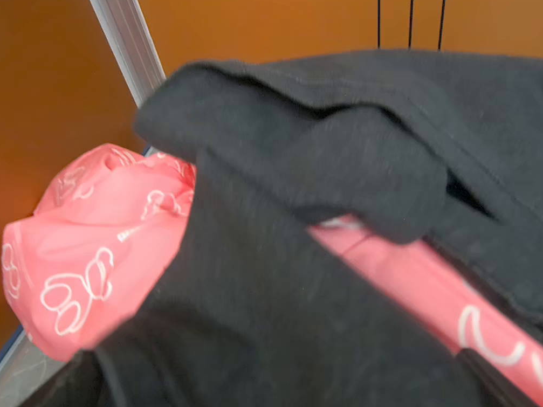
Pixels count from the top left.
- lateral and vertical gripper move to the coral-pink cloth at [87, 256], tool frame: Left 0.129m and down 0.075m
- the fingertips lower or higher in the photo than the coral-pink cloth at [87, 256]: Lower
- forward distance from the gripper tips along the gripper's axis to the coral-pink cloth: 0.134m
